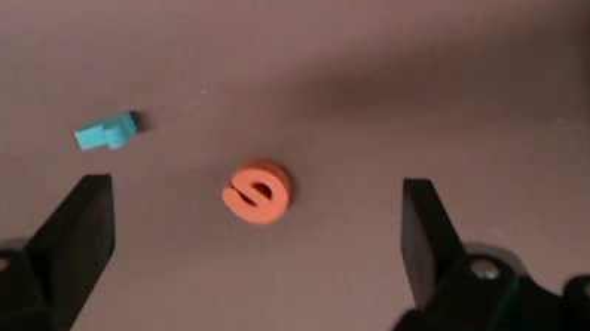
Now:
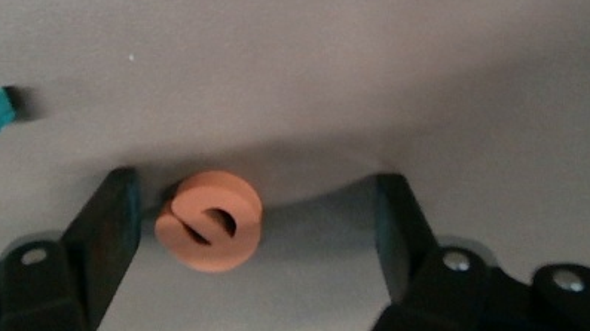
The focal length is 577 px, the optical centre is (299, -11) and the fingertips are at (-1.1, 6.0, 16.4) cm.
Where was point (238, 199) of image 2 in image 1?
[272, 176]
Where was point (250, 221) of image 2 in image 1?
[281, 190]
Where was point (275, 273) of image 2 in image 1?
[302, 224]
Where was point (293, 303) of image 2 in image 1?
[316, 243]
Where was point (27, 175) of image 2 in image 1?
[146, 165]
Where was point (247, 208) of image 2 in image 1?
[279, 182]
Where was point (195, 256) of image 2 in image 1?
[246, 212]
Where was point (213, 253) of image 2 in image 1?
[258, 211]
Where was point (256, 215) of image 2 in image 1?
[284, 187]
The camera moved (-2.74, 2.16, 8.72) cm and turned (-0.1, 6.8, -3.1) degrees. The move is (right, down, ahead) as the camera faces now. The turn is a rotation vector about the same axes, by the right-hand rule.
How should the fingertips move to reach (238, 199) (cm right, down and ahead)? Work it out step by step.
In image 1: (272, 176)
Lens distortion: small
Corrected for the turn = (272, 176) rotated by (0.1, -6.8, 3.1) degrees = (192, 174)
Parallax in x = 192 - 238 = -46 px
Pixels from centre = 192 - 299 = -107 px
Depth = (focal length * move right - pixels from centre * move ahead) / parallax = (577 * (-2.74) - (-107) * 8.72) / (-46) = (-1580.98 - (-933.04)) / (-46) = -647.94 / (-46) = 14.1 cm
Right of the camera = (x - centre x) * depth / focal length = (238 - 299) * 14.1 / 577 = -1.5 cm
Down from the camera = (y - centre y) * depth / focal length = (199 - (-11)) * 14.1 / 577 = 5.1 cm
Offset = (right, down, depth) - fingertips = (-1.5, 5.1, 14.1) - (-1.1, 6.0, 16.4) = (-0.4, -0.9, -2.3) cm
Between the fingers? maybe
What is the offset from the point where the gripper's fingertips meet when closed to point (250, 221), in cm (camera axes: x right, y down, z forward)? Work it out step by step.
In image 1: (281, 190)
Lens distortion: small
Corrected for the turn = (281, 190) rotated by (0.1, -6.8, 3.1) degrees = (201, 188)
Parallax in x = 201 - 250 = -49 px
Pixels from centre = 201 - 299 = -98 px
Depth = (focal length * move right - pixels from centre * move ahead) / parallax = (577 * (-2.74) - (-98) * 8.72) / (-49) = (-1580.98 - (-854.56)) / (-49) = -726.42 / (-49) = 14.8 cm
Right of the camera = (x - centre x) * depth / focal length = (250 - 299) * 14.8 / 577 = -1.3 cm
Down from the camera = (y - centre y) * depth / focal length = (221 - (-11)) * 14.8 / 577 = 6.0 cm
Offset = (right, down, depth) - fingertips = (-1.3, 6.0, 14.8) - (-1.1, 6.0, 16.4) = (-0.2, 0.0, -1.6) cm
Between the fingers? yes
